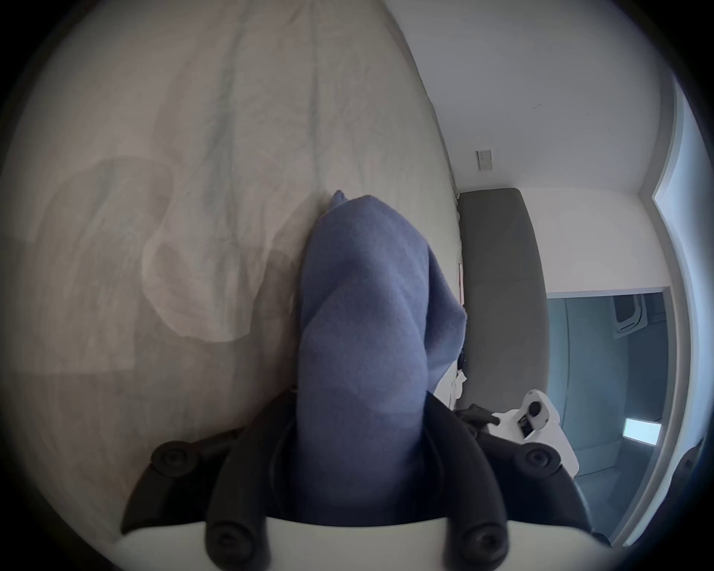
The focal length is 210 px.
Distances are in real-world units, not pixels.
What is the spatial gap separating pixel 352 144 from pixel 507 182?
1643 millimetres

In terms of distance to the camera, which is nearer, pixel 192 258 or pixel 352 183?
pixel 192 258

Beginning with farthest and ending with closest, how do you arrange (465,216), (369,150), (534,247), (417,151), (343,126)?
(465,216) > (534,247) > (417,151) > (369,150) > (343,126)

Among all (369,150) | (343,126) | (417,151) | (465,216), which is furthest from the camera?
(465,216)

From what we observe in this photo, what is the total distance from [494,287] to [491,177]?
826 millimetres

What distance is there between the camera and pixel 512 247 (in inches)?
40.83

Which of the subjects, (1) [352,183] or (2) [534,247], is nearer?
(1) [352,183]

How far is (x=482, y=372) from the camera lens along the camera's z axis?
0.890 m

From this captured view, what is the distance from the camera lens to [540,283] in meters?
0.881

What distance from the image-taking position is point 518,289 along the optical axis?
3.087ft

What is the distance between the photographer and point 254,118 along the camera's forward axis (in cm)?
7.1

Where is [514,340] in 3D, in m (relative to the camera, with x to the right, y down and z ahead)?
(0.803, 0.275, 0.862)

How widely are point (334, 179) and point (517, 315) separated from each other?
3.854ft

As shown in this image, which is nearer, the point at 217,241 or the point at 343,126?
the point at 217,241

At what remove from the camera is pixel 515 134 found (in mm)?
815

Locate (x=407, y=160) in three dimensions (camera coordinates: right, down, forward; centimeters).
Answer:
(7.5, -18.7, 27.3)

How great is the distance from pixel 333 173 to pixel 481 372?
1.122 metres

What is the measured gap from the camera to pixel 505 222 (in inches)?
43.79

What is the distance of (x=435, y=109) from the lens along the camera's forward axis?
0.861 metres

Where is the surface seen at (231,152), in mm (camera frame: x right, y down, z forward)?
(-52, -55, 65)

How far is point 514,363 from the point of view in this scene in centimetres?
81.7

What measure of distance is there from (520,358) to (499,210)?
955 mm

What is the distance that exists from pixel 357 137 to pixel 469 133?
1.319 meters
